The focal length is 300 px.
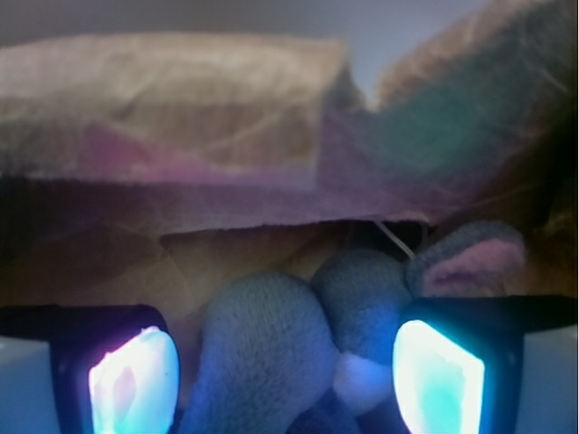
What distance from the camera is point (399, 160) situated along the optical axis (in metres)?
0.04

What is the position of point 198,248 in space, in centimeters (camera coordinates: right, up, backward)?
(-2.4, -0.8, -9.5)

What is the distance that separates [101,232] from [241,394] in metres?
0.05

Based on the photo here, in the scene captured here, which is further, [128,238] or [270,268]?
[270,268]

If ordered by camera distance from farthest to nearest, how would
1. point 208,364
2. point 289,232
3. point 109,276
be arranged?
point 289,232
point 109,276
point 208,364

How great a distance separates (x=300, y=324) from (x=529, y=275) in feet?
0.29

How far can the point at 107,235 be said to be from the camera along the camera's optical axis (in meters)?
0.07

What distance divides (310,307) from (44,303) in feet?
0.23

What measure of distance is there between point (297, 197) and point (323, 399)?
0.04 metres

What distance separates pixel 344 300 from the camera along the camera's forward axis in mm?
67

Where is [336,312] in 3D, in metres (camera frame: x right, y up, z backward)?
(0.014, -0.020, -0.066)

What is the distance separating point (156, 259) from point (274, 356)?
51 mm

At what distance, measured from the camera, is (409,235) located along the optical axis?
108 mm

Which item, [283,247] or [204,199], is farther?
[283,247]

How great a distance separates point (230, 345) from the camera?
2.36 inches

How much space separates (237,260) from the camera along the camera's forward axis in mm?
101

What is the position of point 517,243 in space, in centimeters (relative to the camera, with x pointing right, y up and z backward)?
(3.9, -0.4, -4.6)

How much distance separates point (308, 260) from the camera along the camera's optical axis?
106 millimetres

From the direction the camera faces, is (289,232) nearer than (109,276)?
No

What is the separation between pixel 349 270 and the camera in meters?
0.07

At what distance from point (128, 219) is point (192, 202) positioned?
0.051 ft

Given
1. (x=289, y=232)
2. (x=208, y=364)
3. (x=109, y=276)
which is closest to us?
(x=208, y=364)

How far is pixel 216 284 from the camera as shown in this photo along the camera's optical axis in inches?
3.97
